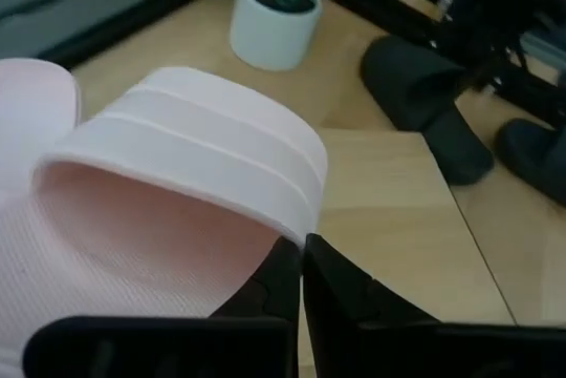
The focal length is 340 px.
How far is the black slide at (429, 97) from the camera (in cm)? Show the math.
True span: about 21.3 cm
Edges: (376, 41), (493, 165)
Span in pixels = sqrt((493 - 376)^2 + (165 - 41)^2) = 170 px
Depth = focal length * true span / span in pixels = 340 * 21.3 / 170 = 42.6 cm
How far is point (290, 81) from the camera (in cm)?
43.1
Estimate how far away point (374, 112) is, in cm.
43.8
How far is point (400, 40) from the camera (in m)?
0.452
